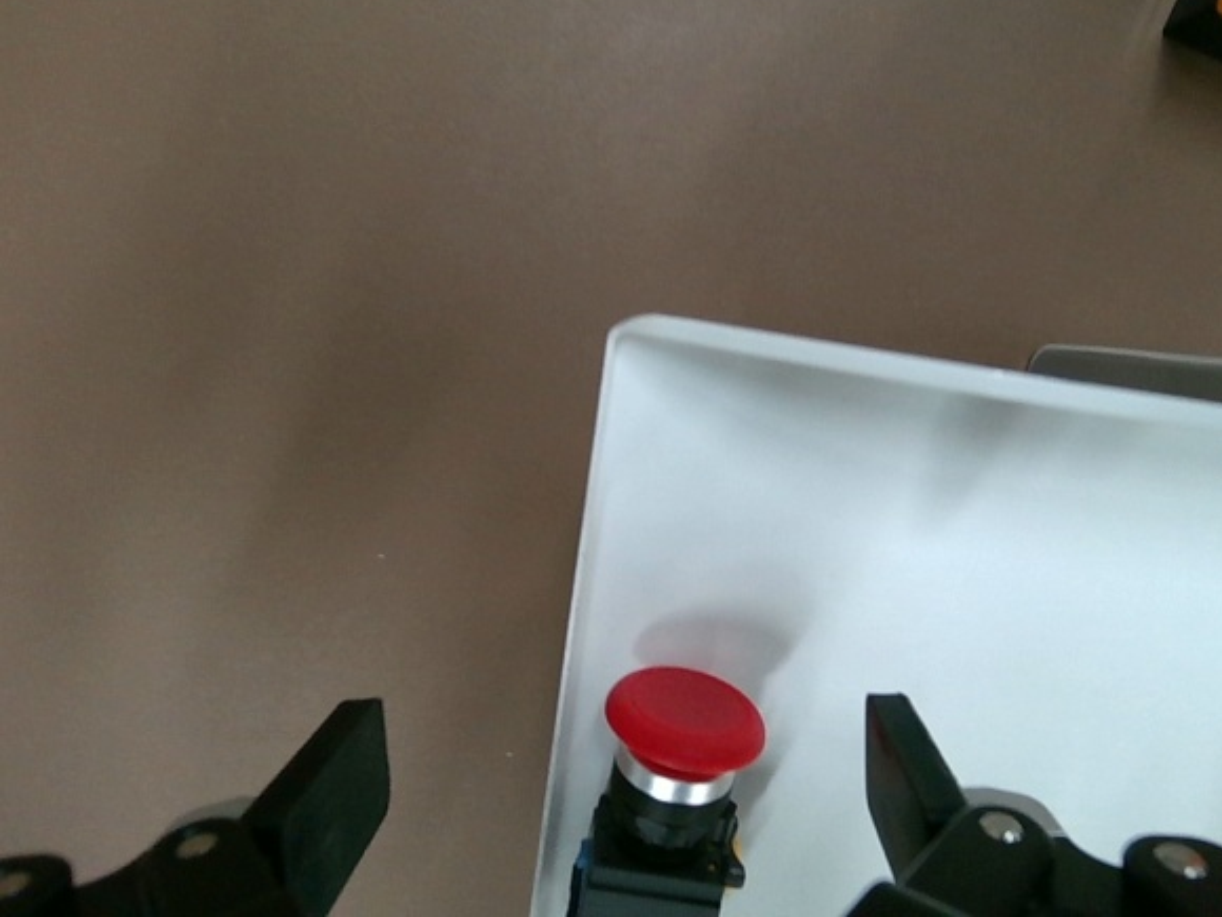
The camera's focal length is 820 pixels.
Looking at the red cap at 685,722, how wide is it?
The width across the red cap at 685,722 works out to 3.8 centimeters.
